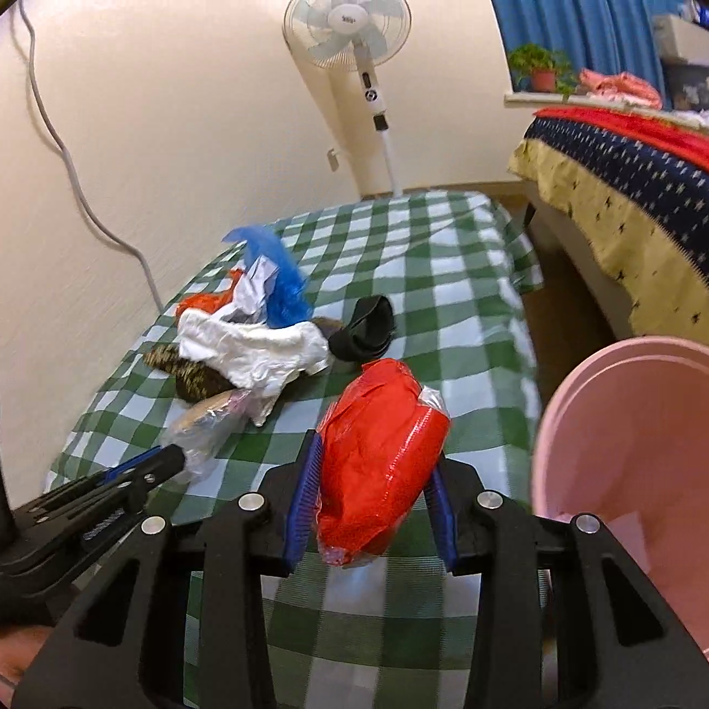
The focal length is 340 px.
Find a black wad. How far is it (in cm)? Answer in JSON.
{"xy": [367, 326], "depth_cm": 25.1}
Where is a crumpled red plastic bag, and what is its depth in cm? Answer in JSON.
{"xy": [380, 436], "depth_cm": 9.9}
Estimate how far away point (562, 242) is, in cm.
69.5
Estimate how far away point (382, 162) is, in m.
1.343
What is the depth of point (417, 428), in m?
0.097
